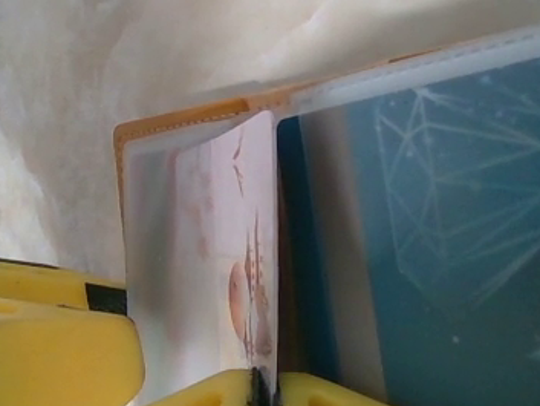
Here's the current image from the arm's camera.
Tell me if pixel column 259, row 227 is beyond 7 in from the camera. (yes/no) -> No.
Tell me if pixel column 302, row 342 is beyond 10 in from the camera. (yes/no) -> No.
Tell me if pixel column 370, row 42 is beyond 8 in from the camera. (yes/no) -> No.
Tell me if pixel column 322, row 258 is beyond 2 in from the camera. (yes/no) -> Yes.
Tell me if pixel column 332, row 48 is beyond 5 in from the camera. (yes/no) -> No.
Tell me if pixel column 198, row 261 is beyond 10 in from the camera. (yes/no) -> No.
